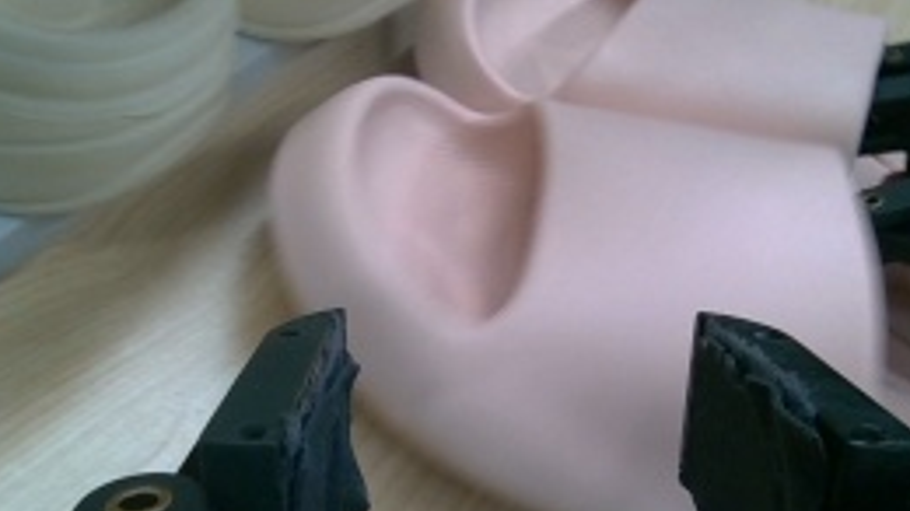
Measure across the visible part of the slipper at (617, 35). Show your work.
Real span ~ 13.3 cm
Edges: (420, 13), (875, 66)
Span in pixels = sqrt((875 - 420)**2 + (66 - 13)**2) = 458 px
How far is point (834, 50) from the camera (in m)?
0.217
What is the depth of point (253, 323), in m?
0.202
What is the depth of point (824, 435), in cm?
7.6
